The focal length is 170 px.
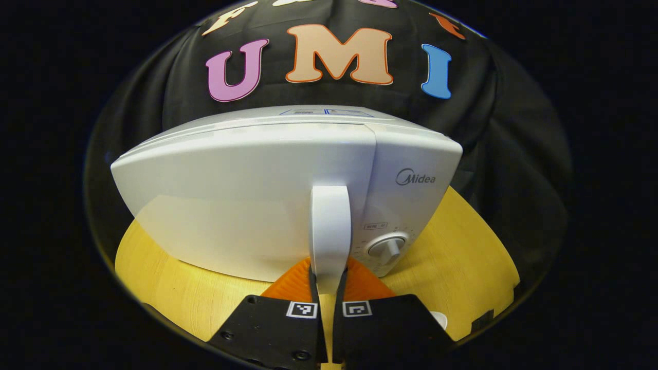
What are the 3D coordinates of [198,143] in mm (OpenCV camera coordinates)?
(-75, -29, 69)

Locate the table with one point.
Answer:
(463, 267)

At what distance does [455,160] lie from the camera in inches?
3.19

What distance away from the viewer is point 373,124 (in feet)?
0.294

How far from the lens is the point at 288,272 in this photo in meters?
0.105

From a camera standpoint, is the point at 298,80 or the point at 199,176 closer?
the point at 199,176

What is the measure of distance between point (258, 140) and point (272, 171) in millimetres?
20

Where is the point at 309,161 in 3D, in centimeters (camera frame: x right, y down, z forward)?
(-0.9, -1.5, 7.8)

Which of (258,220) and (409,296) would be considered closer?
(409,296)

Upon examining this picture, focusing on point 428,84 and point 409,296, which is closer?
point 409,296

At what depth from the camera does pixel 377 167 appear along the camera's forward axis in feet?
0.270

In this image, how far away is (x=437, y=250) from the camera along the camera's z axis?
0.267m

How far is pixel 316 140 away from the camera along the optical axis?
0.072 meters

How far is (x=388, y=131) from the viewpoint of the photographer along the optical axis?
0.255 feet

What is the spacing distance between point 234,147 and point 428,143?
0.339 ft

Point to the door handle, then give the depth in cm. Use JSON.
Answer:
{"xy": [330, 226], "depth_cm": 7.7}

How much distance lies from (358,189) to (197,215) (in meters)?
0.129

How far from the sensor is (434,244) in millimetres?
281

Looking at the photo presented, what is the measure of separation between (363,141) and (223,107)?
690 mm
